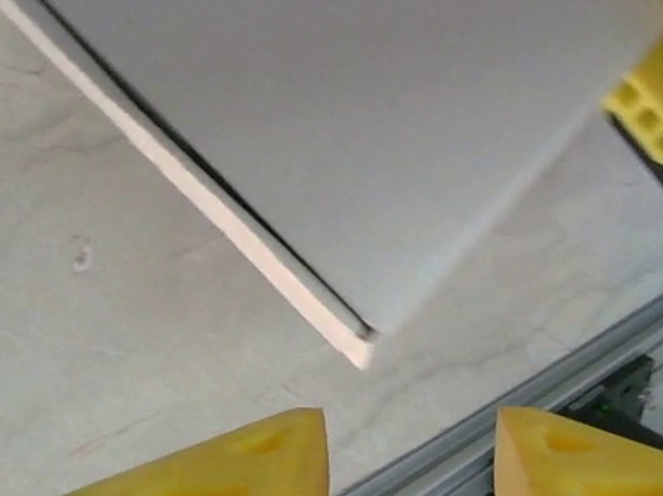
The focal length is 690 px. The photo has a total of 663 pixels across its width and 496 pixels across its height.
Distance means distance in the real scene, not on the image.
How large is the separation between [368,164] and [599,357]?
418mm

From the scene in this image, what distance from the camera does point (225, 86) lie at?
0.506ft

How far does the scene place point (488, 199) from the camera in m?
0.160

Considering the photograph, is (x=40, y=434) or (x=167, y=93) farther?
(x=40, y=434)

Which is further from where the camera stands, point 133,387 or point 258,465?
point 133,387

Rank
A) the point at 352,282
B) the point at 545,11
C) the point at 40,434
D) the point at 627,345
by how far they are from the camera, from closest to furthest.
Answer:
the point at 352,282
the point at 545,11
the point at 40,434
the point at 627,345

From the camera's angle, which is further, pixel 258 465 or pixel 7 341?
pixel 7 341

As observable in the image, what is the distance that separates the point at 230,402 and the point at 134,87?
168mm

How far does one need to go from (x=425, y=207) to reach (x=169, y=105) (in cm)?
6.1

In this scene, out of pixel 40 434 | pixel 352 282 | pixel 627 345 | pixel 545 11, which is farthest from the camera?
pixel 627 345

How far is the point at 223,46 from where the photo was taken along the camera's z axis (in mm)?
157

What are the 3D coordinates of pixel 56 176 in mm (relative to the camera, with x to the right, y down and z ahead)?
(-81, -22, 212)

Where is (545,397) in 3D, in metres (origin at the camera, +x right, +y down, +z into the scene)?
(0.148, 0.103, 0.470)

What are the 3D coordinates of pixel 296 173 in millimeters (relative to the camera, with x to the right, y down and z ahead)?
(-7, -17, 152)

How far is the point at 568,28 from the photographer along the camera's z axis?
0.176 metres

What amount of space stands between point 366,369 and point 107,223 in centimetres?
15.5

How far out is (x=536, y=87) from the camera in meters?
0.170

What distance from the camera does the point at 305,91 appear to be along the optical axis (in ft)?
0.515

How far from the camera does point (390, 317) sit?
0.149 m

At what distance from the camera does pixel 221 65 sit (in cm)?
15.5

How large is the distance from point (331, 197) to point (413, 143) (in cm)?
2.4

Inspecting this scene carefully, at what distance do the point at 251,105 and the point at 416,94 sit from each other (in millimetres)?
40

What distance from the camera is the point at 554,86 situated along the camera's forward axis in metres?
0.171
